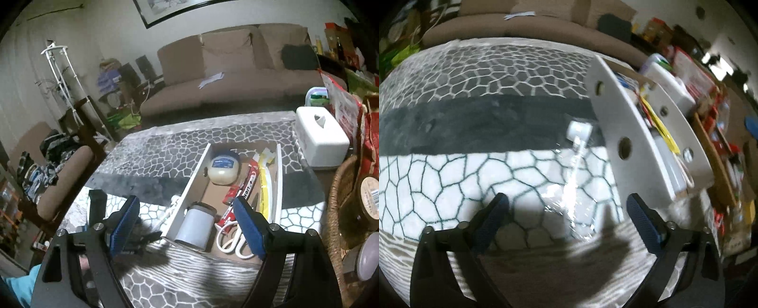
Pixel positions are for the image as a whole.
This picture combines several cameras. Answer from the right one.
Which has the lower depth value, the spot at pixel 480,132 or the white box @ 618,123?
The spot at pixel 480,132, by the look of it.
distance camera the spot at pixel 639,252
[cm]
I'd say 12 centimeters.
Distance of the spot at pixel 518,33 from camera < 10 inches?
no
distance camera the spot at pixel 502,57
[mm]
240 millimeters from the camera.
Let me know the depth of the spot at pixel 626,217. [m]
0.14 meters, roughly.
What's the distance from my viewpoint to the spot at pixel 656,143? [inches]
The spot at pixel 656,143 sits about 5 inches away.
